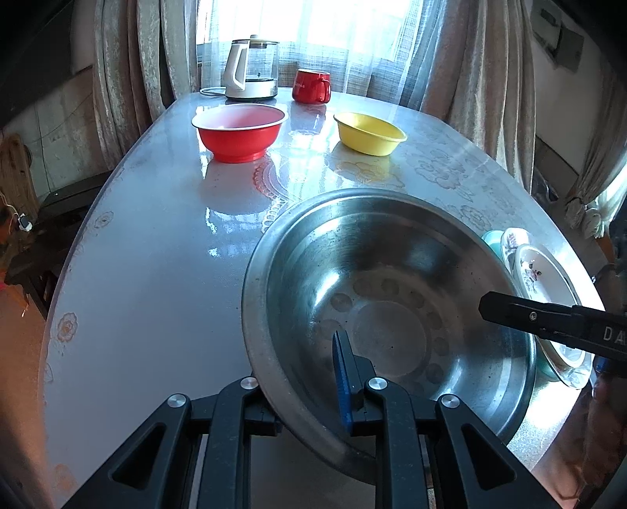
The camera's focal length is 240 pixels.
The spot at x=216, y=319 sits 13 cm from the camera.
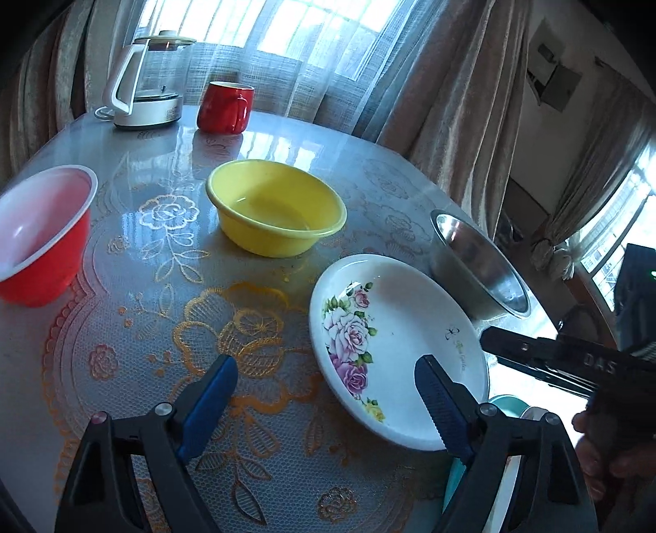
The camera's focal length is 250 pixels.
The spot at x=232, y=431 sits 10 cm from the camera.
